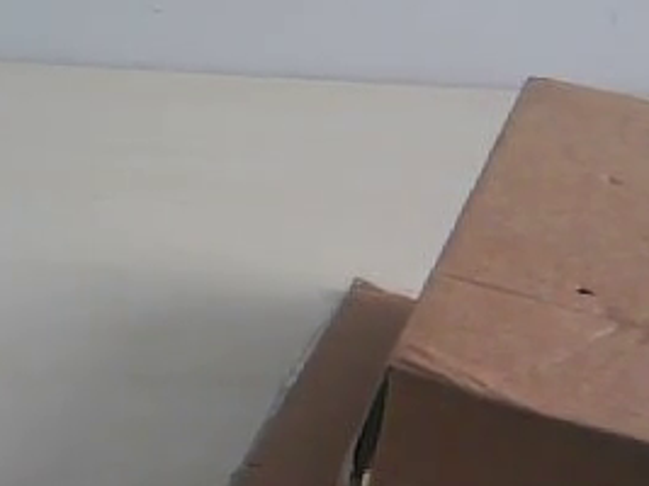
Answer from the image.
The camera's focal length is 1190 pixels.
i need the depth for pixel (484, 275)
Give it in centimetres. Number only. 31.5
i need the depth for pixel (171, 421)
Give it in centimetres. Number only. 41.0
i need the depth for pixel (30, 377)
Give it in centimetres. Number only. 42.2
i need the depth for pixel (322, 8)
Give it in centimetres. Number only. 65.3
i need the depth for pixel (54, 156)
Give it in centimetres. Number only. 56.6
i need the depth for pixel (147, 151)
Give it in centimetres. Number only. 58.0
